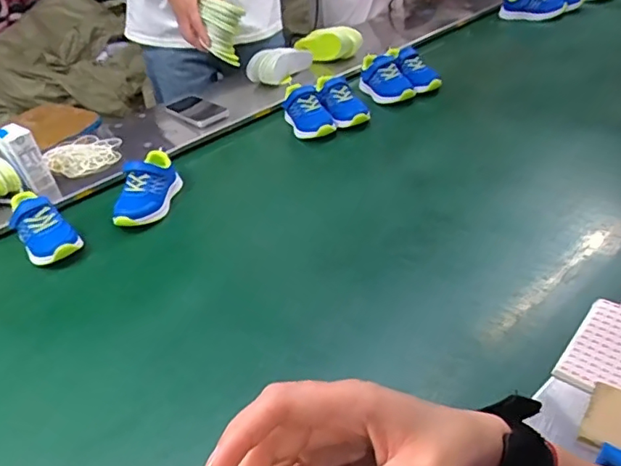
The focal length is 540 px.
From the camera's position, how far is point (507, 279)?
0.66 meters

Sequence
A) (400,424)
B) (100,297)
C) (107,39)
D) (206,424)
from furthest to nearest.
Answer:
1. (107,39)
2. (100,297)
3. (206,424)
4. (400,424)

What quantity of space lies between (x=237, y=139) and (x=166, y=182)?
0.775 ft

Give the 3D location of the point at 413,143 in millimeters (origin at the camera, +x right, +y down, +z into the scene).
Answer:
(188, -164, 982)

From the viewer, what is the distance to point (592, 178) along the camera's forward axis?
2.680 ft

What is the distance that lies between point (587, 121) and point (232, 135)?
67.0cm

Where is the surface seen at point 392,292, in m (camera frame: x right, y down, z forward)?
(0.102, 0.074, 0.668)

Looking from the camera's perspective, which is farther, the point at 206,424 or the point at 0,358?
the point at 0,358

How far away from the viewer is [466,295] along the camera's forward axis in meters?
0.65

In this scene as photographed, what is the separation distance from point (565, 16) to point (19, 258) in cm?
134.2

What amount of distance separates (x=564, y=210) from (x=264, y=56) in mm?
731

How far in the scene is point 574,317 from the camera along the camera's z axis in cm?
59.6

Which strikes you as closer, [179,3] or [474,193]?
[474,193]

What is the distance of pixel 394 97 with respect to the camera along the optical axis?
1.10m

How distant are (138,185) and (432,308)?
51.3 centimetres

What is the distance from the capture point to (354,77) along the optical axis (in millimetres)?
1236

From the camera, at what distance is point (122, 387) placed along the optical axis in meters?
0.61

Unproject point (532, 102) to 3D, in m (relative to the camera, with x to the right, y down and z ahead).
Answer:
(0.438, -0.257, 1.060)

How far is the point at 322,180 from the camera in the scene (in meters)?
1.00

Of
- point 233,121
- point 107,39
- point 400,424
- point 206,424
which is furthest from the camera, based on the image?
point 107,39

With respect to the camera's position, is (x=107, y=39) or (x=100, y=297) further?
(x=107, y=39)

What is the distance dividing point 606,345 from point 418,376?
0.19 meters

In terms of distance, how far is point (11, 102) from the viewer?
89.34 inches
